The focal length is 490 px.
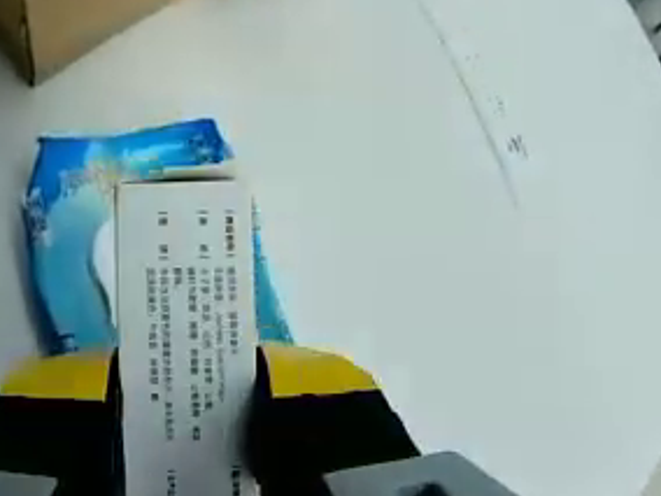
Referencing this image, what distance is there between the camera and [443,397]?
341 millimetres

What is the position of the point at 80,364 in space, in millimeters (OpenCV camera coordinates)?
(-49, 26, 90)

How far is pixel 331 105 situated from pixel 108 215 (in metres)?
0.183

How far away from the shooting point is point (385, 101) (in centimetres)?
36.1

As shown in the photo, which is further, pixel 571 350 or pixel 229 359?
pixel 571 350

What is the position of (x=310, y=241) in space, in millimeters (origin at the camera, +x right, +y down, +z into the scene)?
(-12, -4, 310)

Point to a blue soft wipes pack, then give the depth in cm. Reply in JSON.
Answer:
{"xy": [66, 227], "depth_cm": 20.4}

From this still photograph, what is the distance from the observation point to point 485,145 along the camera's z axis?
406 mm

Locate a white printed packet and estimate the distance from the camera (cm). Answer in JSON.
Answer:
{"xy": [187, 445], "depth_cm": 9.3}

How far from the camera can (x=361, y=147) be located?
0.342 meters

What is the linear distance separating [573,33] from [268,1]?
0.440 metres

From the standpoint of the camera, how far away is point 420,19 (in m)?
0.403

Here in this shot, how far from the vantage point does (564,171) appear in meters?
0.460

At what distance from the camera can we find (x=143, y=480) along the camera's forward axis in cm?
8.9

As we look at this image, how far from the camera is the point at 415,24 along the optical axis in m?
0.399

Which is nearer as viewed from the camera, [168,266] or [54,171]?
[168,266]

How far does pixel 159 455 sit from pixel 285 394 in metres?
0.029

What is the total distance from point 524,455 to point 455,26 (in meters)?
0.387

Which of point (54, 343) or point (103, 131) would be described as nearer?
point (54, 343)
